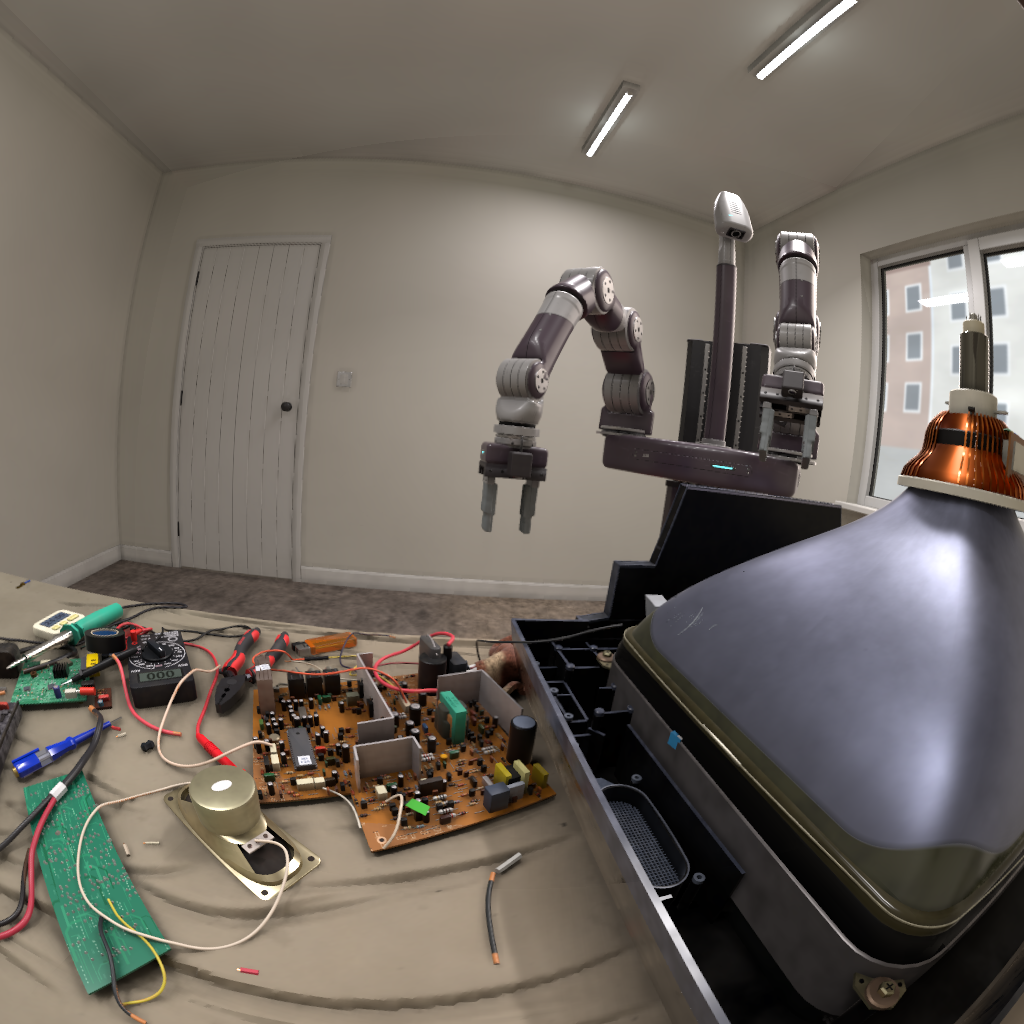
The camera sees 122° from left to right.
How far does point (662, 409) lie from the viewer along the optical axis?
2817 millimetres

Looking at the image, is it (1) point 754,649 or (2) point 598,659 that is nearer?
(1) point 754,649

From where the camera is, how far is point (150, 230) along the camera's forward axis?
2.08 m

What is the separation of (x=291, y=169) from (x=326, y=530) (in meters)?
2.25

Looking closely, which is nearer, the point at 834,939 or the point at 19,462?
the point at 834,939

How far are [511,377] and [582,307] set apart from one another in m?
0.21

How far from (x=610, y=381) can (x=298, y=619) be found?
1867 millimetres

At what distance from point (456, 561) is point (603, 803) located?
2592 millimetres

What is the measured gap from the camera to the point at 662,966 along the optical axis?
142 millimetres

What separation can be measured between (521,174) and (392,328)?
4.123ft

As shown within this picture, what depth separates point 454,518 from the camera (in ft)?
8.98

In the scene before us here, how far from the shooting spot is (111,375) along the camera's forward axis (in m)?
2.13

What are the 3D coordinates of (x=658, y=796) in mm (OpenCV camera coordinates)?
(105, 204, 292)

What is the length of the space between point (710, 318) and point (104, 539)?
4117 millimetres

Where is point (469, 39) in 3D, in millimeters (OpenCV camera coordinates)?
(-169, -1882, 1245)

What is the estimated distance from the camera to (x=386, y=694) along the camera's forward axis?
1.478ft

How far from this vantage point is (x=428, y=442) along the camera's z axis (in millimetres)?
2638

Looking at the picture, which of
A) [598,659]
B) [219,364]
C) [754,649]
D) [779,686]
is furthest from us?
[219,364]

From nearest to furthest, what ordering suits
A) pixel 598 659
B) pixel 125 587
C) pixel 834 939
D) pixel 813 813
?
pixel 834 939 → pixel 813 813 → pixel 598 659 → pixel 125 587

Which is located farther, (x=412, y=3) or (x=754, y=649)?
(x=412, y=3)

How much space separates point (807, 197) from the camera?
6.440ft

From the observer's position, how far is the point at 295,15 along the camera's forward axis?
989mm

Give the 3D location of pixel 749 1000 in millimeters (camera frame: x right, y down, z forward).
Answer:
(130, 266, 139)
